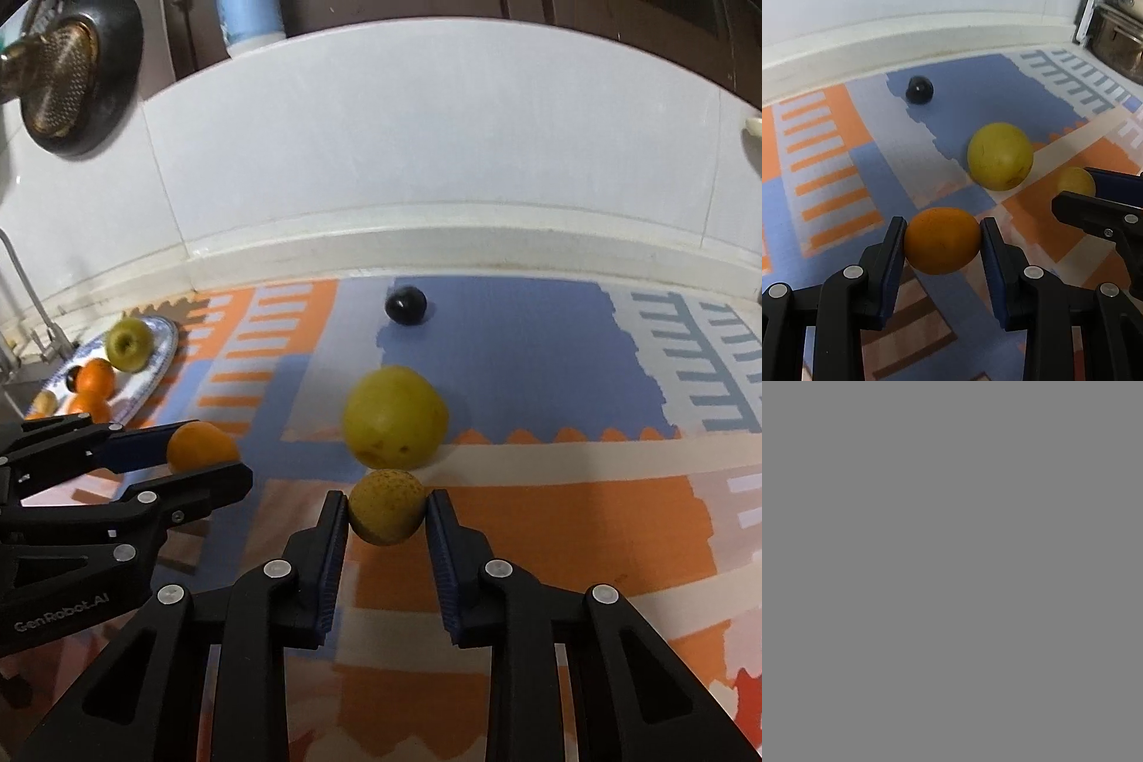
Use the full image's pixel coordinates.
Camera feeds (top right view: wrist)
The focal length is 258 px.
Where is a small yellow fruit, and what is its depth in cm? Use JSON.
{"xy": [1075, 180], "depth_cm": 13.8}
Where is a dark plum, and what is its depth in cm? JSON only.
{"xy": [919, 90], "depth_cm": 25.0}
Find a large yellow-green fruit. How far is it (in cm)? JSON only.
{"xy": [999, 156], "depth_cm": 17.0}
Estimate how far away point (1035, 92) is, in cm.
31.0
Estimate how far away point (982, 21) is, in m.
0.358
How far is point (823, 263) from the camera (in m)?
0.142
